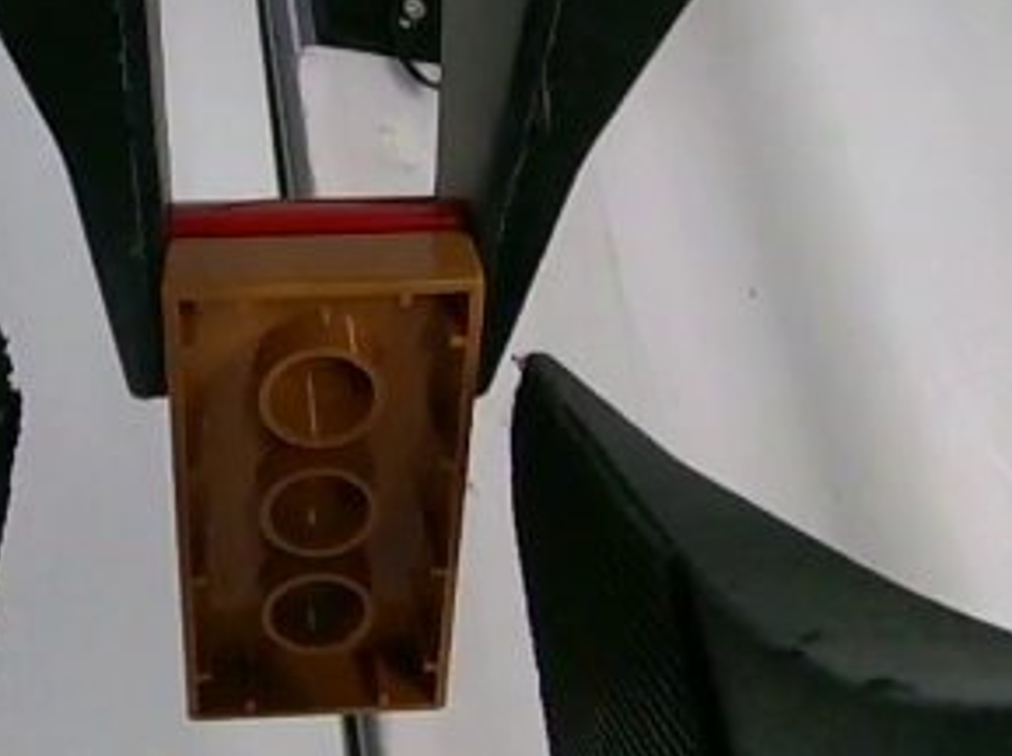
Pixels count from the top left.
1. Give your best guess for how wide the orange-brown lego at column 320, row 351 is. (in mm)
About 32 mm
